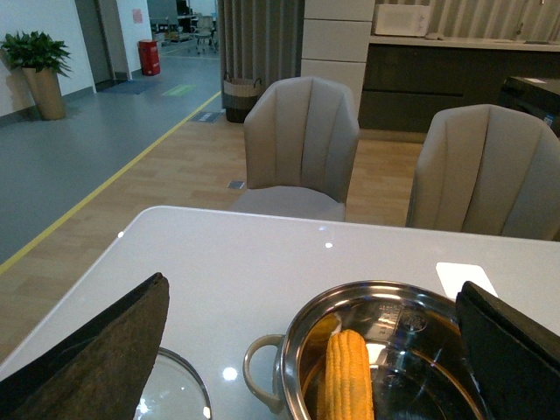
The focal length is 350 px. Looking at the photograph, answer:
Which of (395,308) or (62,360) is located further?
(395,308)

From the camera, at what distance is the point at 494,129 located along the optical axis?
109.8 cm

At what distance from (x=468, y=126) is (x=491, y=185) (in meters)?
0.214

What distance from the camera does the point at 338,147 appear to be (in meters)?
1.410

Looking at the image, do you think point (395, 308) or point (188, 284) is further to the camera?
point (188, 284)

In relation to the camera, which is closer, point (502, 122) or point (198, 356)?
point (198, 356)

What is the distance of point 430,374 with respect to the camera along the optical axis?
399mm

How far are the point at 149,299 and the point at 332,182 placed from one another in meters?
1.447

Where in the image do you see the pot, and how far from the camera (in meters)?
(292, 336), 0.351 meters

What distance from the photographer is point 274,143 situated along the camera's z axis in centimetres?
153.1

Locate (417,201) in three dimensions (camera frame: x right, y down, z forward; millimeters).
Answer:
(456, -46, 1146)

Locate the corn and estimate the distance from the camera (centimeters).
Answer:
(347, 380), 34.0 centimeters

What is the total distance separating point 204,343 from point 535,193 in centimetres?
109.1

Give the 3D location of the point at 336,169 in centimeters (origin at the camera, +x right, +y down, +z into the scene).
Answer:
(23.7, -19.2, 145.4)

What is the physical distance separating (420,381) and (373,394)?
5.7 cm

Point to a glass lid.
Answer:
(178, 389)

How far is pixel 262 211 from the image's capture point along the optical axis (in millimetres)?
1439

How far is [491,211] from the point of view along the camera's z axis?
1.172 m

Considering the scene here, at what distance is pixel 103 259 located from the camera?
0.677 meters

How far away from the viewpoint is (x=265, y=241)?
74.1cm
